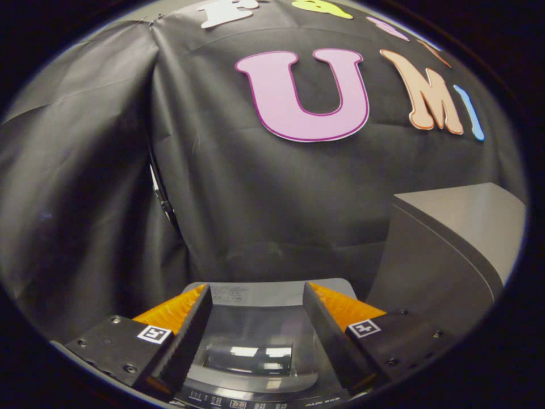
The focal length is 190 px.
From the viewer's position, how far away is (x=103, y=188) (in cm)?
26.8

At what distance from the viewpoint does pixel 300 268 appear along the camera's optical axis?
1.375 feet

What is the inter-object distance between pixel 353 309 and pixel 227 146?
0.37 meters

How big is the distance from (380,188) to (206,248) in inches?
16.92

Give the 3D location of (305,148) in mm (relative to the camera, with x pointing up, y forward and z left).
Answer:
(124, 342, -65)

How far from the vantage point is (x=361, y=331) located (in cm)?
6.2

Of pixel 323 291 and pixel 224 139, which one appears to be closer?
pixel 323 291

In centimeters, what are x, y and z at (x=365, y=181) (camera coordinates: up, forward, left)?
(5.4, 33.8, -18.8)

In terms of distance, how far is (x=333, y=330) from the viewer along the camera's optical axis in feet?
0.25

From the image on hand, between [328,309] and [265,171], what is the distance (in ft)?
1.02

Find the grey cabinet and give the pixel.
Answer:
(453, 244)

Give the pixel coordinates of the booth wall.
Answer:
[78,187]

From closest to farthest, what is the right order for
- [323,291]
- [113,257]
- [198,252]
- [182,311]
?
[182,311]
[323,291]
[113,257]
[198,252]

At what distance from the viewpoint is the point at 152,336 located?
0.05m

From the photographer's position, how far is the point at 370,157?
1.049 ft

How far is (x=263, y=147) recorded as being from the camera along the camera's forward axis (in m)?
0.35

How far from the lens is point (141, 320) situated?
68 millimetres

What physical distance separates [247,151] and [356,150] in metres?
0.22

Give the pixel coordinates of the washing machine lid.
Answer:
[254,335]

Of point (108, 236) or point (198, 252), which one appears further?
point (198, 252)
